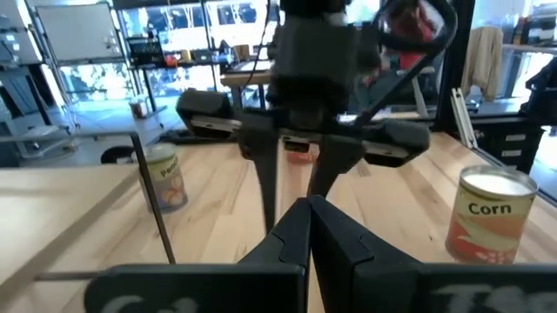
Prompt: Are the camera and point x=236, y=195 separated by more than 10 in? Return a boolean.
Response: true

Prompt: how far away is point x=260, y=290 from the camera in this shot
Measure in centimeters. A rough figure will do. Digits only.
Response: 4

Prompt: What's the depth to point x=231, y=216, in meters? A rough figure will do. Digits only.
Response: 0.44

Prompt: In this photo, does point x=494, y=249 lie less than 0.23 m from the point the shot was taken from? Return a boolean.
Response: false

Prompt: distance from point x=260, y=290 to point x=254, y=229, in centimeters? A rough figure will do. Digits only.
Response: 38

